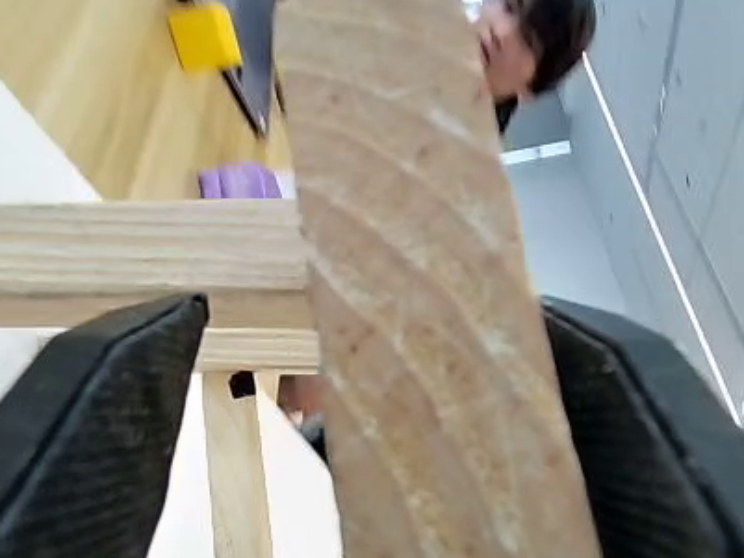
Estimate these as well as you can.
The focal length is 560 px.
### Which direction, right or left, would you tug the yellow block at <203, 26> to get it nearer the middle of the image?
right

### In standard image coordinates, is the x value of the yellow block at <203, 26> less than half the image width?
yes

